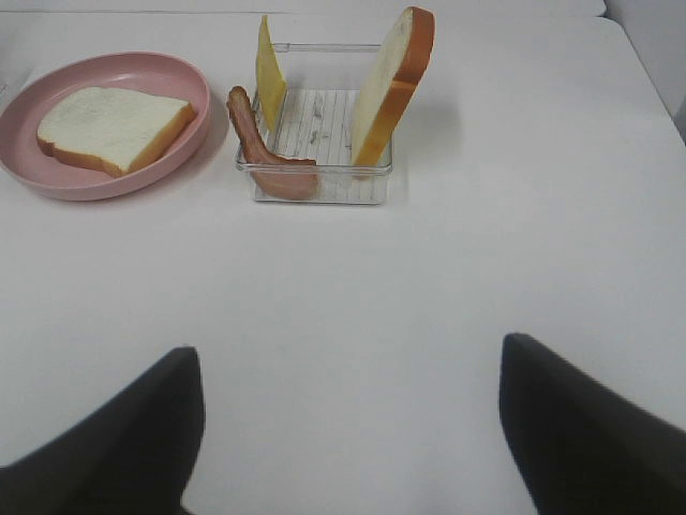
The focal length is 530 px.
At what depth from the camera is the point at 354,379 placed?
0.372 meters

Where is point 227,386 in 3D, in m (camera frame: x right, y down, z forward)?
(-0.080, 0.103, 0.372)

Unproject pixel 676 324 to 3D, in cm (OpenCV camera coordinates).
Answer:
(24.1, 6.2, 39.1)

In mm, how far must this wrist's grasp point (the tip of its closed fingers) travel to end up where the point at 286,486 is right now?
244

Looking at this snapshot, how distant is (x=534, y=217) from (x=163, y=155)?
34.7 centimetres

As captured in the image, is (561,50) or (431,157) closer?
(431,157)

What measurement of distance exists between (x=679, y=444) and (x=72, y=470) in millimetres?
82

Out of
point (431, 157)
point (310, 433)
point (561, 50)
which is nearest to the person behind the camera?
point (310, 433)

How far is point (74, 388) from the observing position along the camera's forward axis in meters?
0.374

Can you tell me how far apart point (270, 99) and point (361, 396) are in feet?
1.020

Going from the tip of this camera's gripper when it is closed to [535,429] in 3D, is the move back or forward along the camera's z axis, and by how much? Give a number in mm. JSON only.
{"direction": "back", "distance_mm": 18}

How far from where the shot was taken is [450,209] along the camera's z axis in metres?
0.470

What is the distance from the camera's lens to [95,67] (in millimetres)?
584

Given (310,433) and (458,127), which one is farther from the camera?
(458,127)

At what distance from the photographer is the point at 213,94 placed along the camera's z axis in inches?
23.08

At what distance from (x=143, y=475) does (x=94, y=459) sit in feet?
0.050

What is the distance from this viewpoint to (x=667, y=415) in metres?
0.349

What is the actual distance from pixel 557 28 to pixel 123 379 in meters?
0.602

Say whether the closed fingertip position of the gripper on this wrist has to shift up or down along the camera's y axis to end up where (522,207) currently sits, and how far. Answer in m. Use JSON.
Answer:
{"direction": "up", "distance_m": 0.058}

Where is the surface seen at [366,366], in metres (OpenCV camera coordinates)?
(0.016, 0.090, 0.378)

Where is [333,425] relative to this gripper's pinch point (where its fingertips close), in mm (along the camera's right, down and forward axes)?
(-6, 91, 231)

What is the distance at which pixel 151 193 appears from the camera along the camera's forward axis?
49.4 cm

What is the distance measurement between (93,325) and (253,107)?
9.28 inches

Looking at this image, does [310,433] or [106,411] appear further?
[310,433]

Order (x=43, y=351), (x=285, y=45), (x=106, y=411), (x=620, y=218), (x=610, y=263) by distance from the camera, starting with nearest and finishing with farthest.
1. (x=106, y=411)
2. (x=43, y=351)
3. (x=610, y=263)
4. (x=620, y=218)
5. (x=285, y=45)

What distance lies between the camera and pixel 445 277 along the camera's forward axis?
1.391ft

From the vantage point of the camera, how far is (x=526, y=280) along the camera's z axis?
0.420 m
